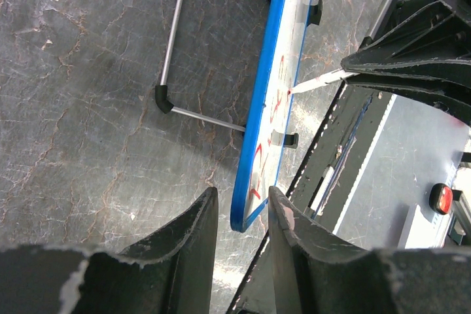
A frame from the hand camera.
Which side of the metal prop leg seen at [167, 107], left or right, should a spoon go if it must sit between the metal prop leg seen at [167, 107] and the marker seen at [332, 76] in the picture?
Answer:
right
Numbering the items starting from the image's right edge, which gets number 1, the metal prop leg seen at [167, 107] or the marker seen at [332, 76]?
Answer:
the marker
